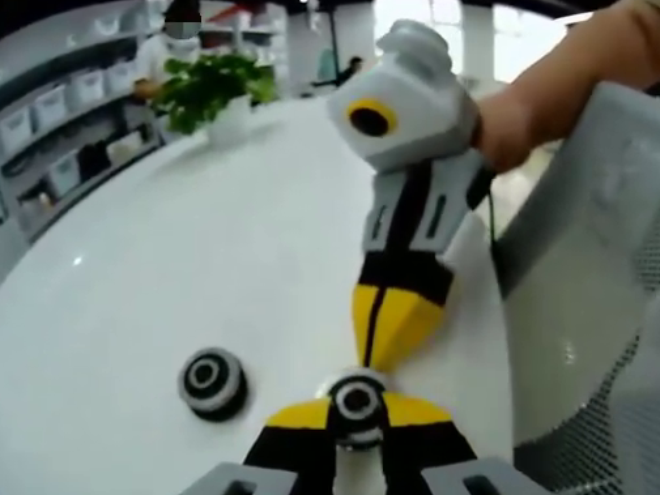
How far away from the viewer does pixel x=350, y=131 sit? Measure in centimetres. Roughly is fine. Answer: approx. 15 centimeters
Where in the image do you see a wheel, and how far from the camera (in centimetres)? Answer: x=357, y=406, 12 centimeters
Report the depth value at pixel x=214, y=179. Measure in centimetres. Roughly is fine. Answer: approx. 46 centimeters
